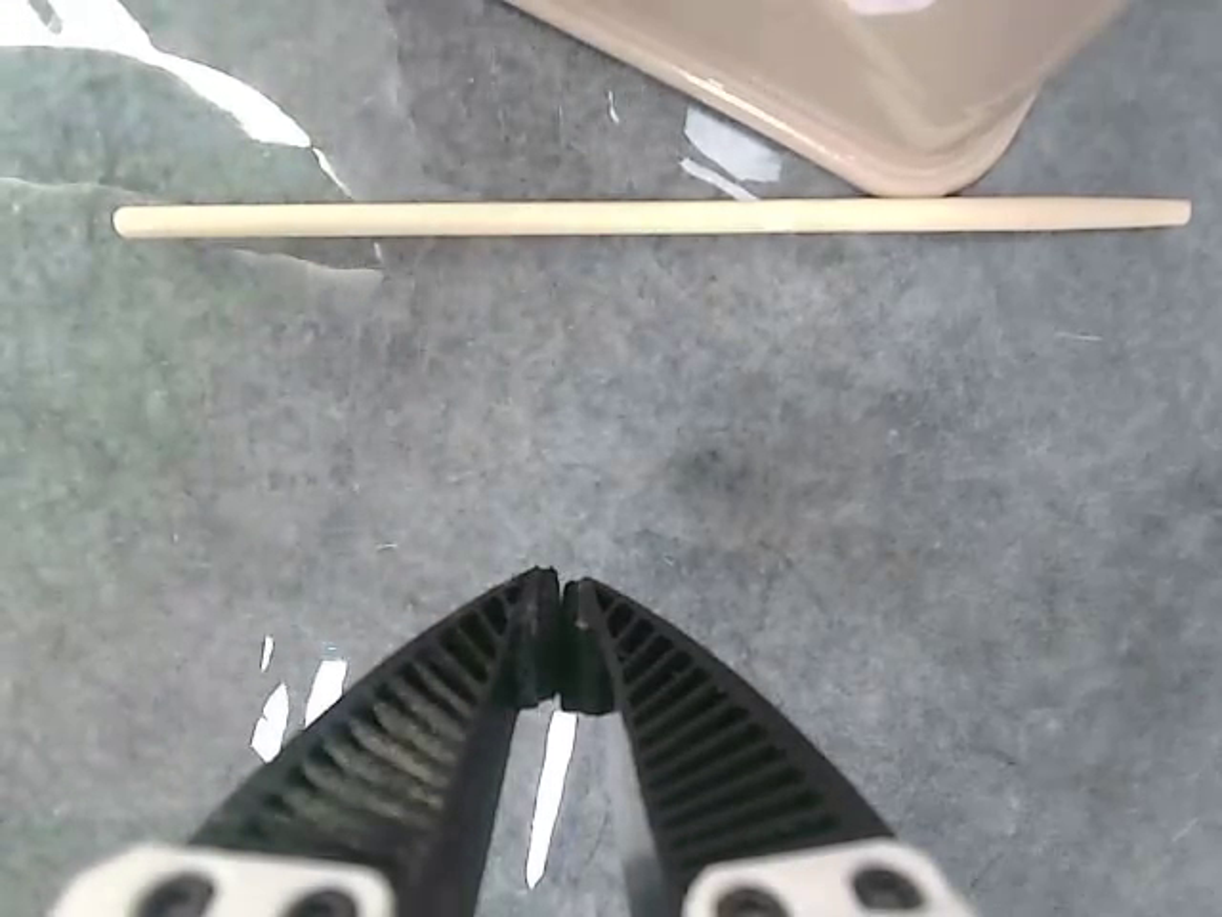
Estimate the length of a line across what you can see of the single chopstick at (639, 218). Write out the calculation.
Physical span ≈ 19.9 cm
Edge pixels: (113, 223), (1190, 213)
Span in the image = √((1190 - 113)² + (223 - 213)²) = 1077 px
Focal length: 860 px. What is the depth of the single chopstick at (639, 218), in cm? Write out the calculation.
Depth = focal length × physical span / span in the image = 860 × 19.9 / 1077 = 15.9 cm
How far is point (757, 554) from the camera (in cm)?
16.0
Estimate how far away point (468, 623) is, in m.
0.117
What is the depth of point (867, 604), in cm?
15.8
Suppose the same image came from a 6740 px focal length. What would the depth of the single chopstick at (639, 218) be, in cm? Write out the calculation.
Depth = focal length × physical span / span in the image = 6740 × 19.9 / 1077 = 124.5 cm
